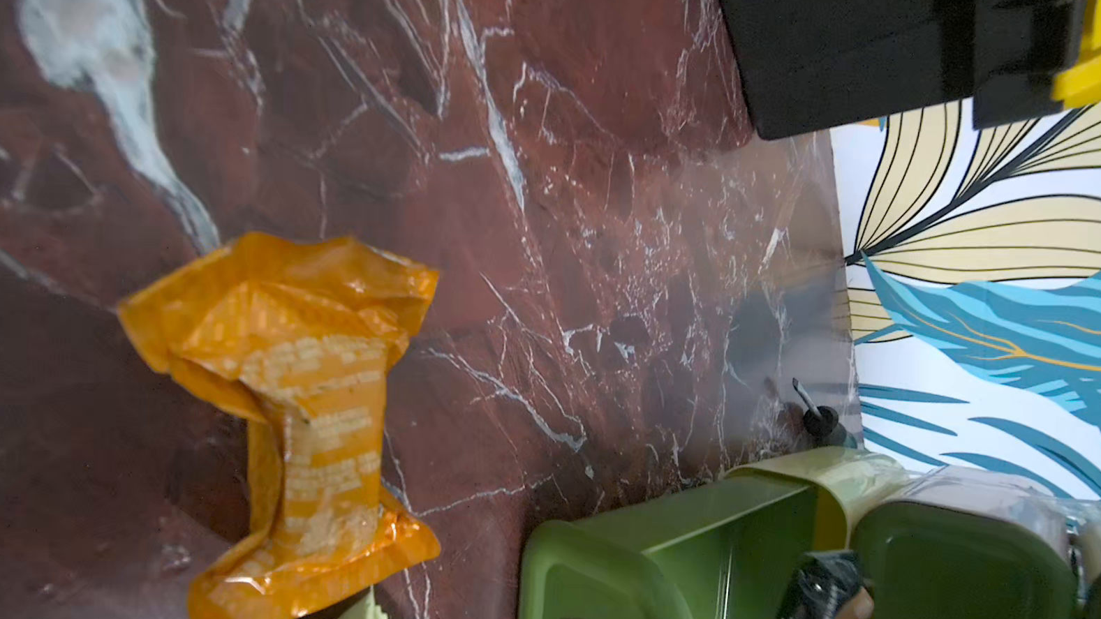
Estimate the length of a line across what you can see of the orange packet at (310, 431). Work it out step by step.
True span ≈ 8.5 cm
Edges: (264, 233), (349, 595)
Span in pixels = sqrt((349 - 264)^2 + (595 - 233)^2) = 372 px
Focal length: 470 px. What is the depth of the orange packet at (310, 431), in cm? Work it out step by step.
Depth = focal length * true span / span in pixels = 470 * 8.5 / 372 = 10.7 cm
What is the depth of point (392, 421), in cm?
14.7
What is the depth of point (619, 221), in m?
0.217
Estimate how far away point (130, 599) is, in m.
0.106
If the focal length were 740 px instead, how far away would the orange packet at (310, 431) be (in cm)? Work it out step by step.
Depth = focal length * true span / span in pixels = 740 * 8.5 / 372 = 16.9 cm
